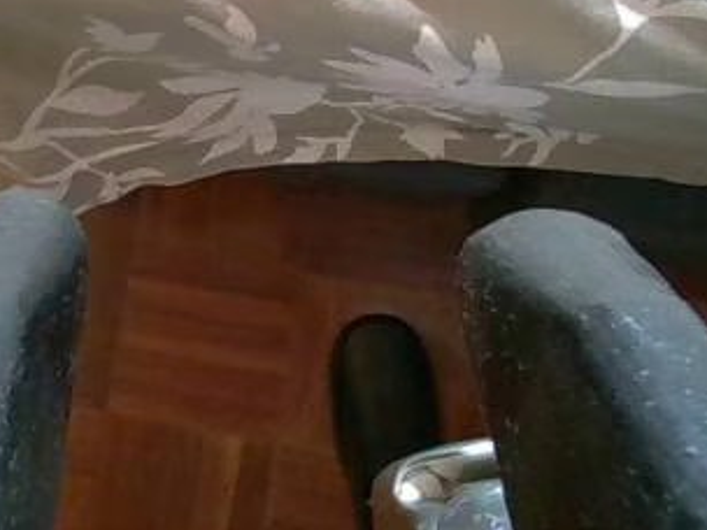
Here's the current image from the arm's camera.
Next, the distance between pixel 147,382 and pixel 545,270. Use cm. Just the number.
65.4

Estimate the distance from the camera to pixel 510,233. Use cm. Just the number.
9.8

I'd like the distance from the camera to pixel 94,66. Use cm. Just the number.
33.8

From the camera, how far is pixel 408,319? Use cm. Just the number.
71.6

ok so pixel 147,382 and pixel 68,301, which one is further away from the camera in this shot
pixel 147,382

Checking: how far is pixel 22,205 from my camera right now? Use cm. Just the number.
9.2

Along the viewing direction, how far away is pixel 545,270? Use cm. Just the number.
8.8

